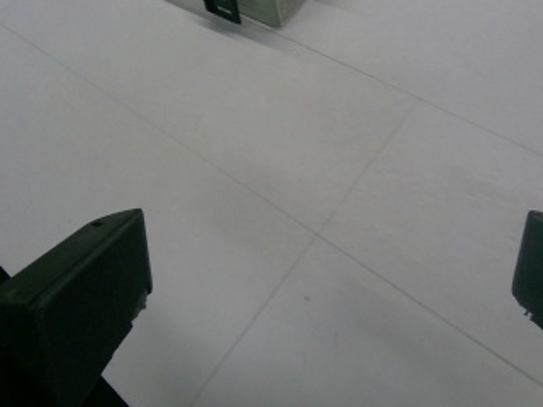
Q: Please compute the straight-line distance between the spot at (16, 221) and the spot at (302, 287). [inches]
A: 6.6 in
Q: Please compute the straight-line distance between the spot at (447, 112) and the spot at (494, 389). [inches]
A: 5.1 in
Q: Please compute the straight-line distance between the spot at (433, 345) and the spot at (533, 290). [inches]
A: 3.0 in
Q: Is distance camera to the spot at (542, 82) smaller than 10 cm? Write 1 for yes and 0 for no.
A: 0
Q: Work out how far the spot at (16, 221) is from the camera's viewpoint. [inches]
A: 8.5 in
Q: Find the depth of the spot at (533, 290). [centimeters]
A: 8.2 cm
